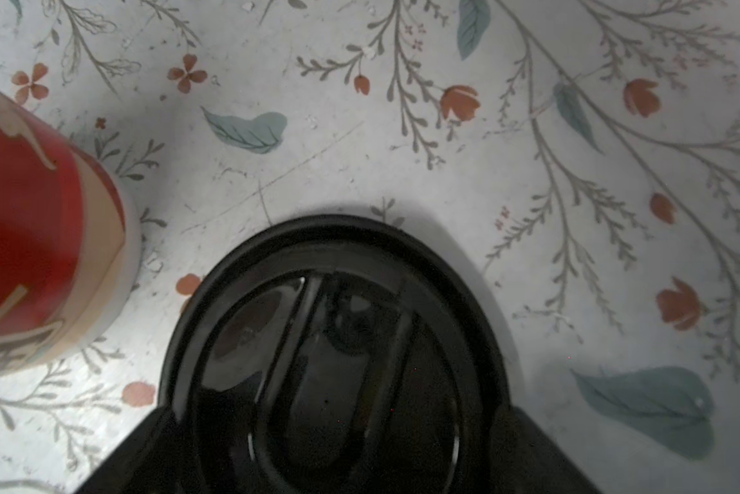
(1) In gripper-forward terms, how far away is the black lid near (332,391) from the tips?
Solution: 0.018 m.
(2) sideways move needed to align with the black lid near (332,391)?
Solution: Left by 0.003 m.
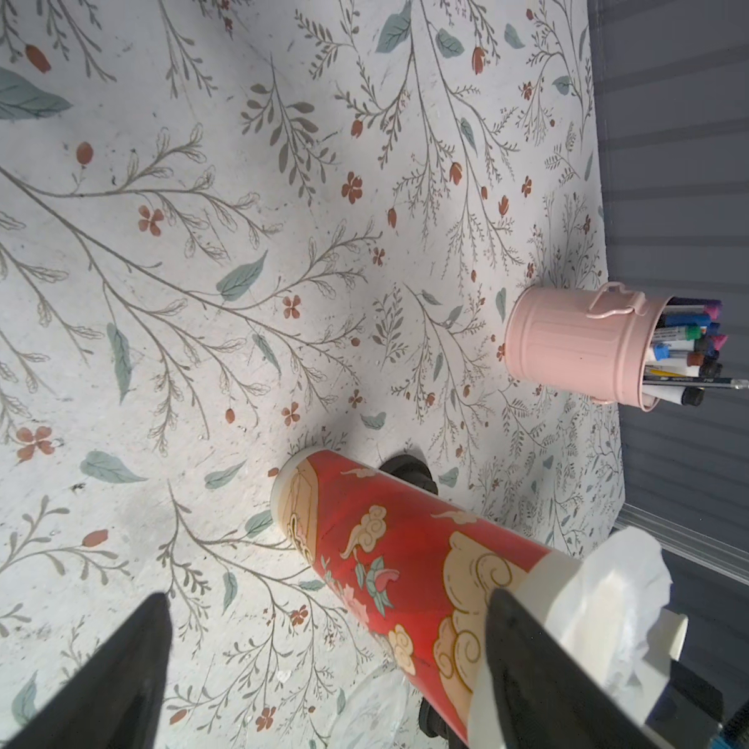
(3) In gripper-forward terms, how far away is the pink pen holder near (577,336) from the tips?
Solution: 0.274 m.
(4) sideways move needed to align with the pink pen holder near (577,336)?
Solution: Right by 0.219 m.
